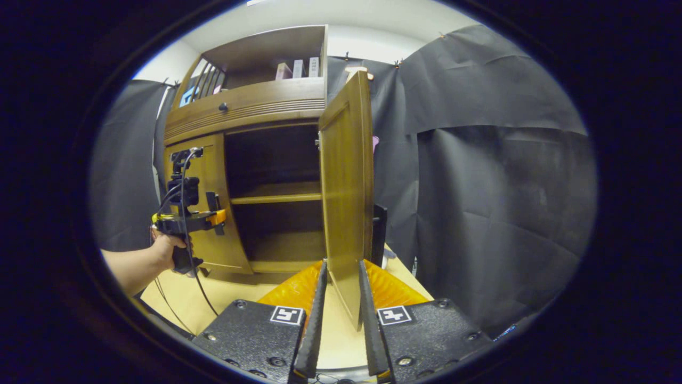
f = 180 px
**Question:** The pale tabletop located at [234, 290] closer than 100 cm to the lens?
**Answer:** Yes

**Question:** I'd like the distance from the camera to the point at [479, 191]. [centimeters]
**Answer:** Estimated at 51.6 cm.

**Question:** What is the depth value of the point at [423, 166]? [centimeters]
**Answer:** Roughly 92.0 cm from the viewpoint.

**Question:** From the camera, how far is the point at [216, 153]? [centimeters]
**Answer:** Depth: 36.6 cm.

